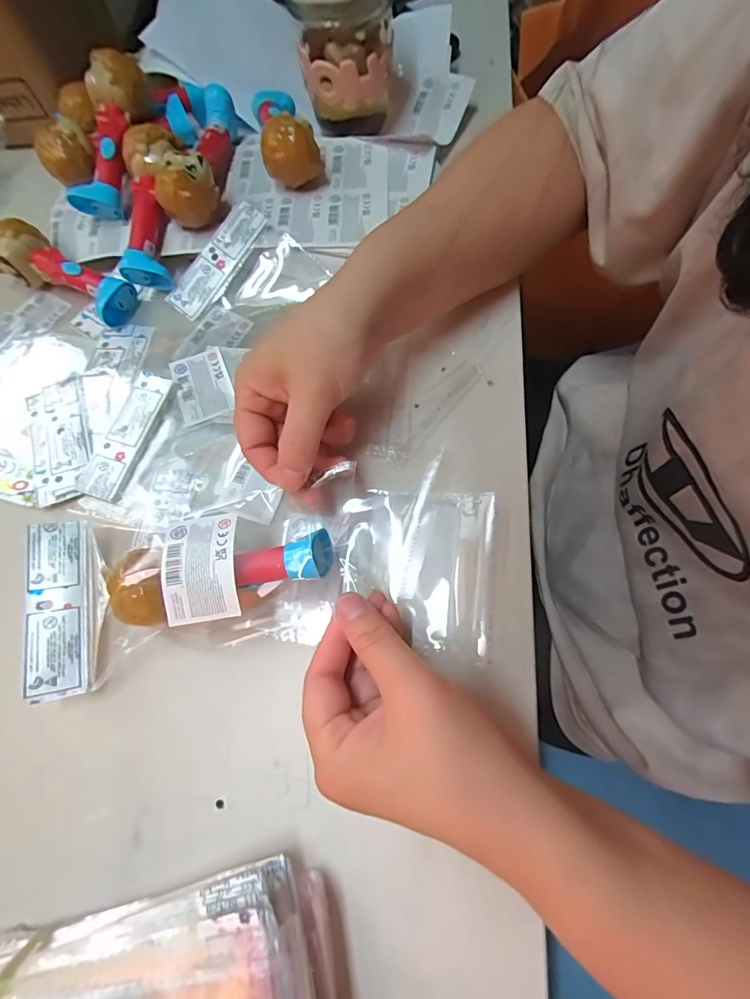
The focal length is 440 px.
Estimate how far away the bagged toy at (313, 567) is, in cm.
25.8
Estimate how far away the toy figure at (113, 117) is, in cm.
36.4
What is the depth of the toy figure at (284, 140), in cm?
36.8
